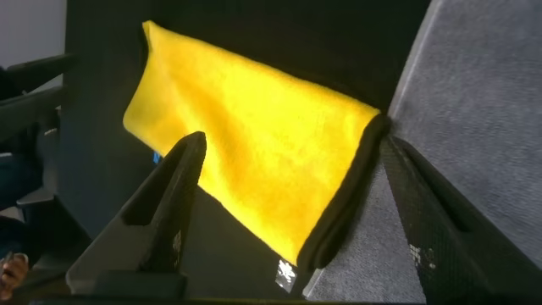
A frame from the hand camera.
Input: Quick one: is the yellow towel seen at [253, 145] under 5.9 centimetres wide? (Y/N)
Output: N
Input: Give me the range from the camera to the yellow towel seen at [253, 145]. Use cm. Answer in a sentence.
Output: The camera depth at the yellow towel seen at [253, 145] is 24.6 centimetres.
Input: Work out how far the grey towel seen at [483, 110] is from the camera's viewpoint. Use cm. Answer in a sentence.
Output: The camera sees the grey towel seen at [483, 110] at a depth of 15.7 centimetres.
